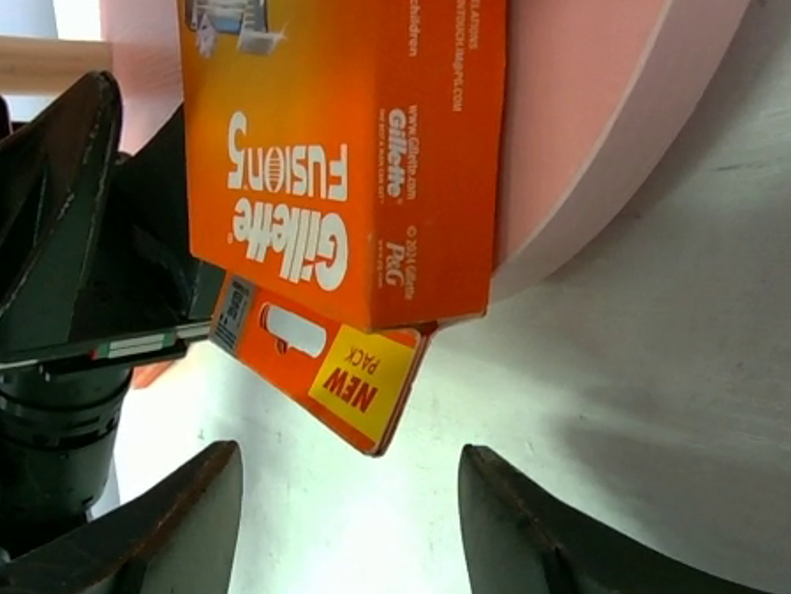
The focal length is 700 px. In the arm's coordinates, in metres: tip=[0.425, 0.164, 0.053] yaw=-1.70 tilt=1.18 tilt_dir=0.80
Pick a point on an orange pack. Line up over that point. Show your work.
Orange pack: at (344, 59)
Where the gripper would land: (504, 411)
Gap right in the image: about 0.020 m, ignoring height (the point only appears left of the landing spot because of the viewpoint)
Gap up in the image: about 0.074 m
Image right, in the arm's axes = (cos(yaw), sin(yaw)) = (cos(-1.70), sin(-1.70)) = (-0.129, -0.992)
Image up, in the arm's axes = (-sin(yaw), cos(yaw)) = (0.992, -0.129)
Move = gap right * image right + gap up * image up = 0.020 * (-0.129, -0.992) + 0.074 * (0.992, -0.129) = (0.071, -0.029) m
Target = tip + move = (0.425, 0.164) + (0.071, -0.029) = (0.496, 0.135) m
Distance to move = sqrt(0.071^2 + (-0.029)^2) = 0.077 m
Lined up to begin with (within 0.02 m)? 0.077 >= 0.02, so no
